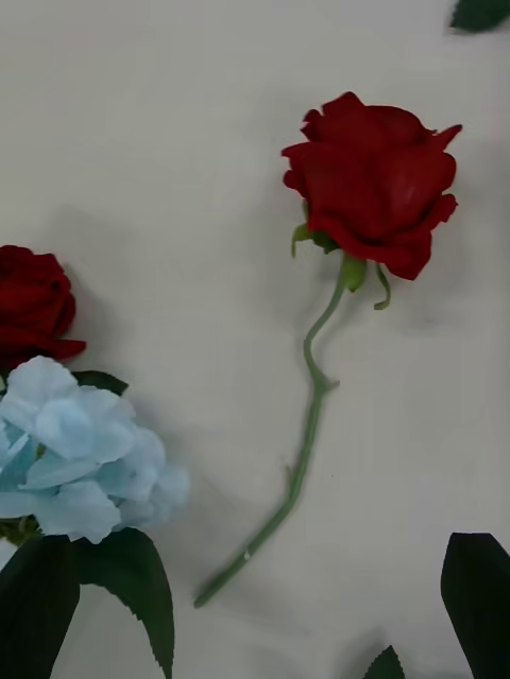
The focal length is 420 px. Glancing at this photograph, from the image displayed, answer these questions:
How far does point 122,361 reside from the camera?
0.903 feet

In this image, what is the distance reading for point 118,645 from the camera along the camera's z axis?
280 millimetres

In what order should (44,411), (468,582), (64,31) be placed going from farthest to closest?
(64,31) > (44,411) > (468,582)

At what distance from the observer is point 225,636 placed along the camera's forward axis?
10.31 inches

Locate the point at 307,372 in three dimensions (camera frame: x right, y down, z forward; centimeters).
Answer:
(3.4, 1.9, 24.7)

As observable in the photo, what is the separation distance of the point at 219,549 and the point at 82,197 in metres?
0.25

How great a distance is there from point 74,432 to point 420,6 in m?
0.29

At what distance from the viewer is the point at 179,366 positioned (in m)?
0.27

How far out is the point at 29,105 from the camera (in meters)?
0.29

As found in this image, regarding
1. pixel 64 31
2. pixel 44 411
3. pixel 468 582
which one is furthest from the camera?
pixel 64 31

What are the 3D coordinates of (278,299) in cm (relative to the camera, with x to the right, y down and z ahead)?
(1.8, -2.5, 25.1)

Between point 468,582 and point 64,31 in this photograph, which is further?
point 64,31

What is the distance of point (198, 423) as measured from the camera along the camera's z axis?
0.26 m

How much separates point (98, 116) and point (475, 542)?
30.9 centimetres

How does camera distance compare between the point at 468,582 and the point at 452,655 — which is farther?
the point at 452,655

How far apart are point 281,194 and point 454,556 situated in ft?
0.68

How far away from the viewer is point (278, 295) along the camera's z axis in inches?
9.86

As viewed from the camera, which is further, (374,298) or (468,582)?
(374,298)

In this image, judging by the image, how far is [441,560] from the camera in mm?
231

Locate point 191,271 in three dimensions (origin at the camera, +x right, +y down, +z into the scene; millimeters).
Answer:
(-36, -44, 263)

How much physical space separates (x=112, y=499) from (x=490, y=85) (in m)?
0.30

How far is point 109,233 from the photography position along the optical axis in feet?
0.91

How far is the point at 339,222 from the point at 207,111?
0.429 feet
